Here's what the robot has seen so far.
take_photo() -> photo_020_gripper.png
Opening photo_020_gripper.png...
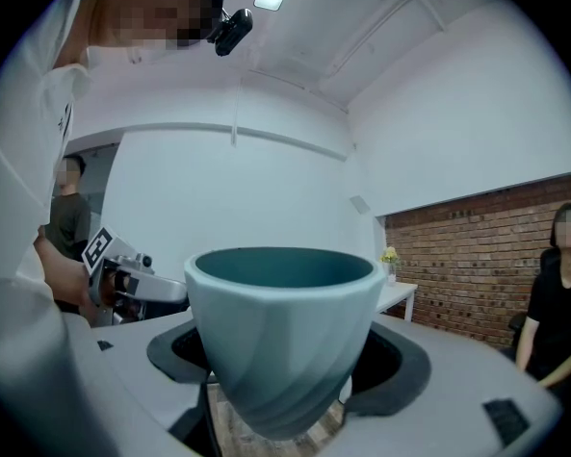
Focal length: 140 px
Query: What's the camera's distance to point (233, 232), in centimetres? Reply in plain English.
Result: The image puts point (233, 232) at a depth of 99.4 cm.
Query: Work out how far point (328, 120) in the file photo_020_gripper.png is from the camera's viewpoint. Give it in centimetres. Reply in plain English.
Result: The scene depth at point (328, 120) in the file photo_020_gripper.png is 147.4 cm.
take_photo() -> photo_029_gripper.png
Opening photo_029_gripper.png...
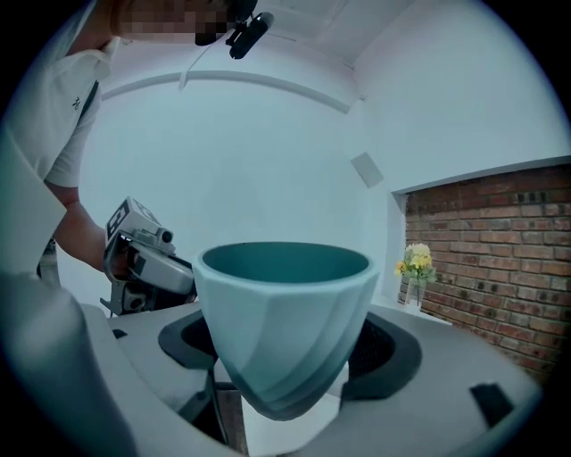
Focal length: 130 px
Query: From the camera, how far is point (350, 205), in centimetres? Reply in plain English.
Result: In this image, the depth of point (350, 205) is roughly 79.8 cm.
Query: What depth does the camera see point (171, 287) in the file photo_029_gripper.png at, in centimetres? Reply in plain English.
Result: Measured from the camera, point (171, 287) in the file photo_029_gripper.png is 9.7 cm away.
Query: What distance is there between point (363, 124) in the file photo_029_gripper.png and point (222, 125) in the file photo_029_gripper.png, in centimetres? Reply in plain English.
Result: The 3D distance between point (363, 124) in the file photo_029_gripper.png and point (222, 125) in the file photo_029_gripper.png comes to 87.0 cm.
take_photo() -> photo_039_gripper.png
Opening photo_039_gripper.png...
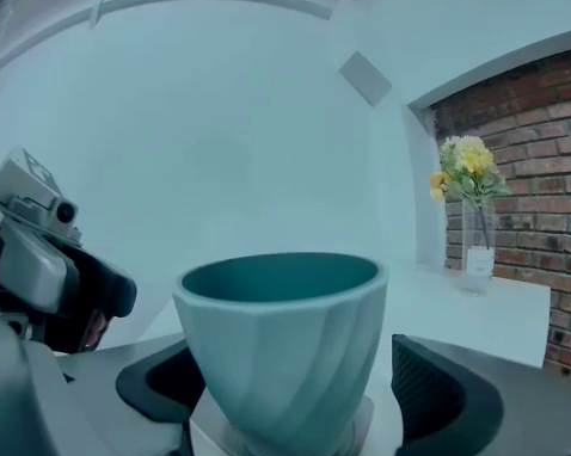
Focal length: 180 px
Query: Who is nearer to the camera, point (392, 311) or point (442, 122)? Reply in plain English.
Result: Weighing point (392, 311) against point (442, 122) for camera distance, the nearer is point (392, 311).
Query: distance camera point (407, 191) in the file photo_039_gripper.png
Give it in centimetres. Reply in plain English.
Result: Measured from the camera, point (407, 191) in the file photo_039_gripper.png is 58.7 cm away.
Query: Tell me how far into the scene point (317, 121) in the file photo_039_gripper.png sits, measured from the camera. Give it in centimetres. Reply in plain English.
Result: From the lens, point (317, 121) in the file photo_039_gripper.png is about 62.6 cm away.
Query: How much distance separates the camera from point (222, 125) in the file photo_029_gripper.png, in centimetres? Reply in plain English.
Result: Point (222, 125) in the file photo_029_gripper.png appears at a camera distance of 57.8 cm.
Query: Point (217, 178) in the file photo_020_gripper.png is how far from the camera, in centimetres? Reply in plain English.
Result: The distance between the camera and point (217, 178) in the file photo_020_gripper.png comes out to 99.0 cm.
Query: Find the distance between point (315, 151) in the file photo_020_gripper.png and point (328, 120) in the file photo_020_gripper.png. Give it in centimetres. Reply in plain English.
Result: In the real scene, point (315, 151) in the file photo_020_gripper.png and point (328, 120) in the file photo_020_gripper.png are separated by 53.4 cm, point to point.
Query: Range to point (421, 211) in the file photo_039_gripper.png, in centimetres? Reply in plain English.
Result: From the lens, point (421, 211) in the file photo_039_gripper.png is about 57.3 cm away.
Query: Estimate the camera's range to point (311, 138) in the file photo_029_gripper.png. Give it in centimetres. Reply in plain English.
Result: The z-distance from the camera to point (311, 138) in the file photo_029_gripper.png is 73.0 cm.
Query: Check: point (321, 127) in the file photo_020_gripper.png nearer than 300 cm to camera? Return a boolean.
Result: True
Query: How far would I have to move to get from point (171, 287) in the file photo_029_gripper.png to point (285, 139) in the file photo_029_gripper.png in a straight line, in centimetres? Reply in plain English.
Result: The vector from point (171, 287) in the file photo_029_gripper.png to point (285, 139) in the file photo_029_gripper.png has a length of 82.2 cm.
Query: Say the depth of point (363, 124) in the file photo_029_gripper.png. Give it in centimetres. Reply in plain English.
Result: Along the camera's viewing axis, point (363, 124) in the file photo_029_gripper.png is 67.7 cm out.
